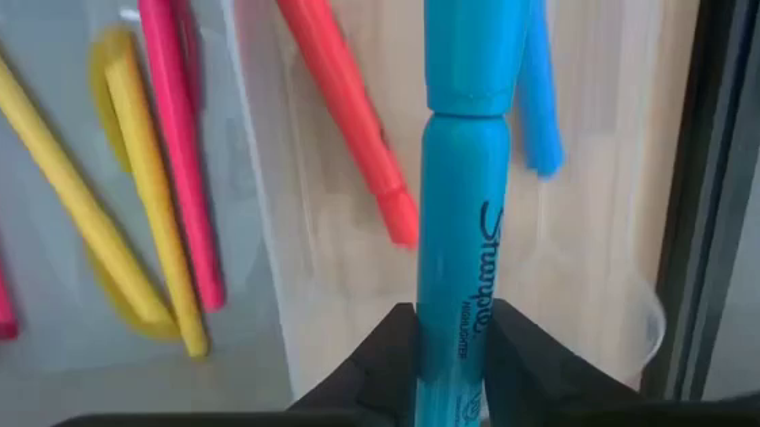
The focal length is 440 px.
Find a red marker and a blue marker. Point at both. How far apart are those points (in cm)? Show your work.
Red marker: at (309, 18), depth: about 16.3 cm
Blue marker: at (476, 27), depth: about 7.3 cm
Offset in the image plane: about 6.8 cm
Depth offset = 16.3 - 7.3 = 9.0 cm
Straight-line distance = sqrt(offset in the image plane^2 + depth offset^2) = sqrt(6.8^2 + 9.0^2) = 11.3 cm
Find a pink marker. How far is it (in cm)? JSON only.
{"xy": [174, 91], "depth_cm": 16.6}
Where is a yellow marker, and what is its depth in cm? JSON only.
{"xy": [102, 236], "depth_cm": 17.6}
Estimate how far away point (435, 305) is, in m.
0.092
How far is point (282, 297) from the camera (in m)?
0.212
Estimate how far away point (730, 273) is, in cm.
27.2
